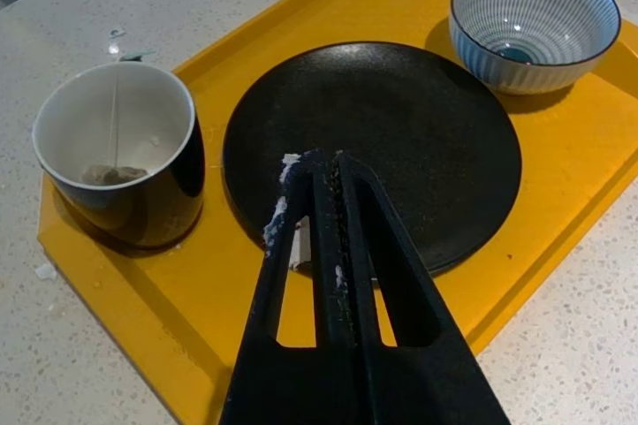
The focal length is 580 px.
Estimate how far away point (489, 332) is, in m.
0.331
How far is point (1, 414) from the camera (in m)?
0.333
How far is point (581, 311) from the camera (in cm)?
34.9
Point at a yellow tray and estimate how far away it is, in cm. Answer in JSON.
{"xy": [602, 126], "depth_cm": 42.2}
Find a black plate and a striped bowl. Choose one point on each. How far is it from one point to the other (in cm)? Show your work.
Black plate: pixel (372, 110), depth ≈ 42.9 cm
Striped bowl: pixel (532, 23), depth ≈ 45.4 cm
Difference in the image plane ≈ 15.0 cm
Depth difference = 45.4 - 42.9 = 2.5 cm
Distance = sqrt(difference in the image plane^2 + depth difference^2) = sqrt(15.0^2 + 2.5^2) = 15.2 cm
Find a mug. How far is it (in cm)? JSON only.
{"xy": [119, 152], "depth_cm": 37.2}
